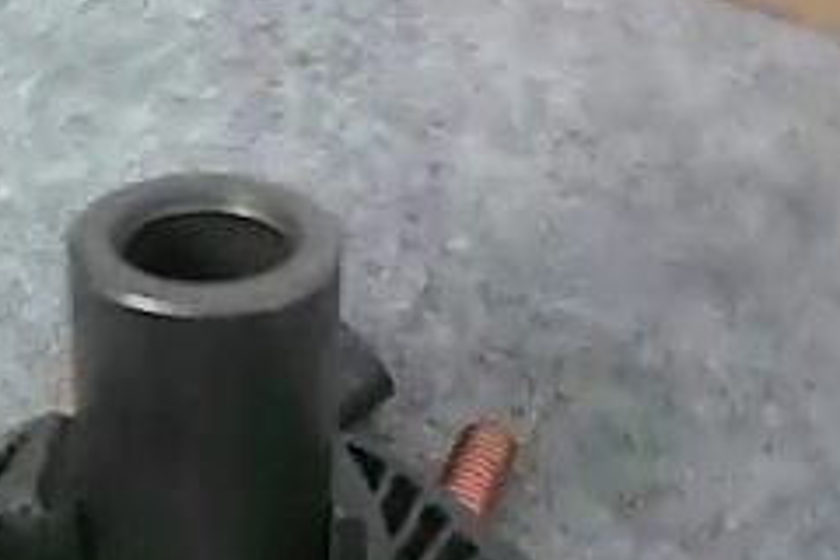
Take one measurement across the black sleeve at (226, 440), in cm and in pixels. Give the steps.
Real span ≈ 2.0 cm
Edge pixels: (69, 430), (334, 447)
Apparent span = √((334 - 69)² + (447 - 430)²) = 266 px
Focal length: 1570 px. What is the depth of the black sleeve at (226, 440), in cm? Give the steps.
Depth = focal length × real span / apparent span = 1570 × 2.0 / 266 = 11.8 cm
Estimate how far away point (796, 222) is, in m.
0.27
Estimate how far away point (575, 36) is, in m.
0.30
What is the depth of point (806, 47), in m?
0.29
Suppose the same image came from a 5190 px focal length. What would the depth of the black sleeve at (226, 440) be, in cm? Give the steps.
Depth = focal length × real span / apparent span = 5190 × 2.0 / 266 = 39.0 cm
